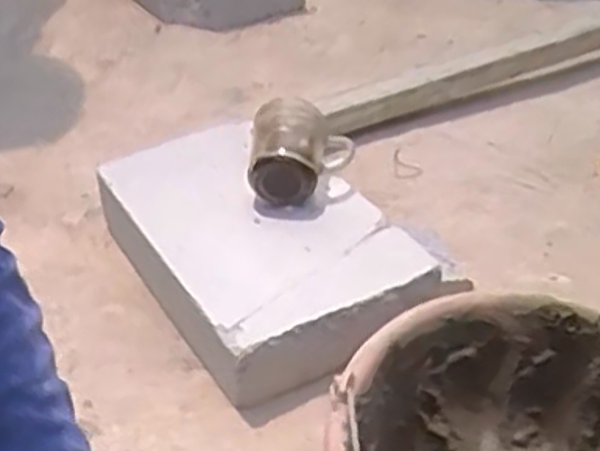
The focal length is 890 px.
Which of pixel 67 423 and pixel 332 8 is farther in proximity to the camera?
pixel 332 8

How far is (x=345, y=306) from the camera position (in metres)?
0.733

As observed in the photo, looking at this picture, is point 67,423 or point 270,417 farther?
point 270,417

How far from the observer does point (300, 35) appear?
4.290 feet

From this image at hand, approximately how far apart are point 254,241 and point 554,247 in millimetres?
312

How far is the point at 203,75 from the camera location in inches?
44.98

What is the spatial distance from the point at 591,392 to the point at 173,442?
0.324 meters

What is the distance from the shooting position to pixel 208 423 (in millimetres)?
743

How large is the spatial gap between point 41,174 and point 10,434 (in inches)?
24.11

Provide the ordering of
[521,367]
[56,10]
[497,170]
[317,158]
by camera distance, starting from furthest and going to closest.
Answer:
[56,10]
[497,170]
[317,158]
[521,367]

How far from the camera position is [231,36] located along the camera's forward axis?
1251 millimetres

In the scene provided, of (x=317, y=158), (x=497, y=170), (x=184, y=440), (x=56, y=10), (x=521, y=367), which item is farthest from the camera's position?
(x=56, y=10)

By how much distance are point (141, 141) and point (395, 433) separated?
50.3cm

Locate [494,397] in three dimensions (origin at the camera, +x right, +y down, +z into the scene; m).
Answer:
(0.142, 0.125, 0.657)

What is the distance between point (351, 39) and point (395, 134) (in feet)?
1.020

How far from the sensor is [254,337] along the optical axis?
709 mm

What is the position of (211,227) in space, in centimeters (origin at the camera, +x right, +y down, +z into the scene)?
(-8.1, 0.1, 82.0)

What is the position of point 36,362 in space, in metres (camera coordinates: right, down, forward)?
(-0.122, 0.064, 0.420)

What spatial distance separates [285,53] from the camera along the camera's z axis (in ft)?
4.014

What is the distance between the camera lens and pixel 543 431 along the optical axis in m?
0.656

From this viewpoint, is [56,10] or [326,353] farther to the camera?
[56,10]

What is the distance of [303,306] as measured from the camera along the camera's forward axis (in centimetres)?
72.9

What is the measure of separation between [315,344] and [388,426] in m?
0.120
